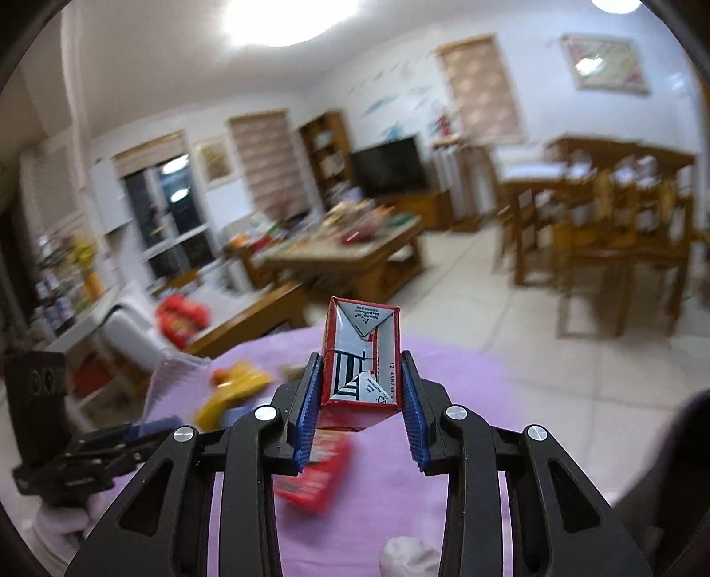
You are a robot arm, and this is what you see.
> What depth would a depth sensor at the camera report for the small red drink carton at pixel [361, 356]? (in metres)
0.11
> what depth is the point at [308, 286] at
(in metres)
2.65
> The point at [308, 287] is how far from the camera? (in metres)
2.63
> How far from the small red drink carton at pixel [361, 356] is the point at [337, 520]? (in metres)
0.21
> Check whether the point at [353, 504] lies at a greater depth than the point at [416, 270]. Yes or no?
no
